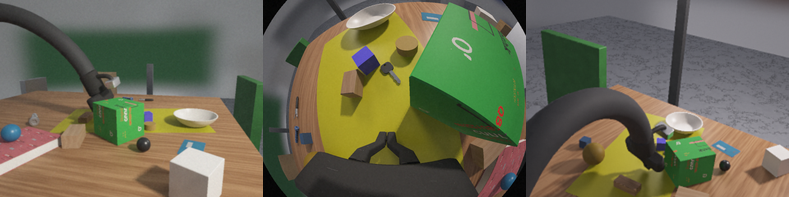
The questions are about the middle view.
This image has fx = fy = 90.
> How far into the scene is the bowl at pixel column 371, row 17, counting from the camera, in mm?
189 millimetres
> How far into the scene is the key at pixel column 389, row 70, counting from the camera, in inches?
5.4 inches
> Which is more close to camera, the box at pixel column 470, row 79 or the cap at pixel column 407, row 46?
the box
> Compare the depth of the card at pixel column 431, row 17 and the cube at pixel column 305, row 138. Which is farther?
the card
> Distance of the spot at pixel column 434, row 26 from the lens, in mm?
148 millimetres
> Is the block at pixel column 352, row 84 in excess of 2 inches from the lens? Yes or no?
yes
